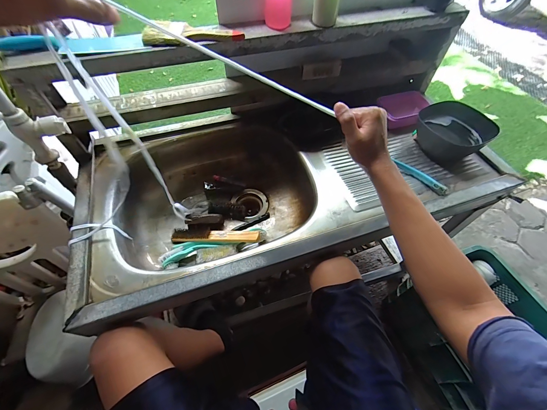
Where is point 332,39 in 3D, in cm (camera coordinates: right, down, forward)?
(13.3, -37.4, 57.9)

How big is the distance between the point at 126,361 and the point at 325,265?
1.254 feet

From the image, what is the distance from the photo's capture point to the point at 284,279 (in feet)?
3.813

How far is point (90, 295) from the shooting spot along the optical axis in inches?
18.12

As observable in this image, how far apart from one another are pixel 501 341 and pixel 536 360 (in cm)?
3.4

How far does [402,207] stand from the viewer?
0.397 m

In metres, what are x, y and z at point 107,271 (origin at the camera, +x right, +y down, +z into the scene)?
(-0.318, 0.127, 0.491)

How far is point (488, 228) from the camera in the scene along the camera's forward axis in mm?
1354

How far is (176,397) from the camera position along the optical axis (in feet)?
1.364

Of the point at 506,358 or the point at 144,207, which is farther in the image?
the point at 144,207

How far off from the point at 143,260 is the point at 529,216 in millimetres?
1910

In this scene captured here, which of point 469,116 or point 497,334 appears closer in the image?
point 497,334

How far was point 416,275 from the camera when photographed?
380 mm

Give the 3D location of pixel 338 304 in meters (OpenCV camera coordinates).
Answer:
(0.121, 0.184, 0.476)

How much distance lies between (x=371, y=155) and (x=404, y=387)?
0.390 m

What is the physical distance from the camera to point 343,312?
0.468 metres

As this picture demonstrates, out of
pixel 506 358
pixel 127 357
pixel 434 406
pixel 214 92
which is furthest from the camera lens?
pixel 434 406

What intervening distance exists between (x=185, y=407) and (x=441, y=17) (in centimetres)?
97.3

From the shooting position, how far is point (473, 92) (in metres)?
2.057

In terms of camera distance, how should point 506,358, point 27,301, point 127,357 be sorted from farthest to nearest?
point 27,301 → point 127,357 → point 506,358

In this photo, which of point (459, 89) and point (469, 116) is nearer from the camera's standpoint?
point (469, 116)

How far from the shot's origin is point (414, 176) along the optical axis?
627mm

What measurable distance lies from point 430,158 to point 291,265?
0.716m
